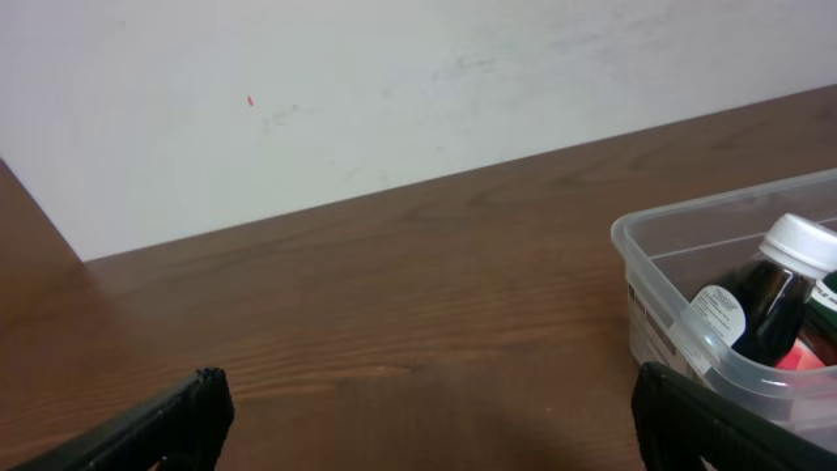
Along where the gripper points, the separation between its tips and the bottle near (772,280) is 0.104 meters.
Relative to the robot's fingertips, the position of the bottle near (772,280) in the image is higher.
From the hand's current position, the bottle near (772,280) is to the right.
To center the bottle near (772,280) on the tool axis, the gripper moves 0.171 meters right and 0.037 meters down.
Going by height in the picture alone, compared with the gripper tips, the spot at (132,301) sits higher.
